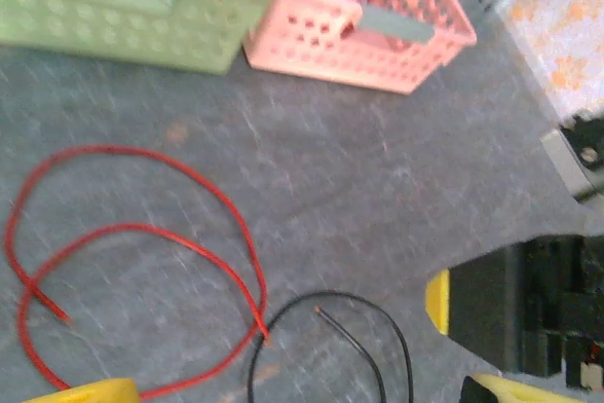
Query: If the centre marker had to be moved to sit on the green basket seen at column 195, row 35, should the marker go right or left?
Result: left
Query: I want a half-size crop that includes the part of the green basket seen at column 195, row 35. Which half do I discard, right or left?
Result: right
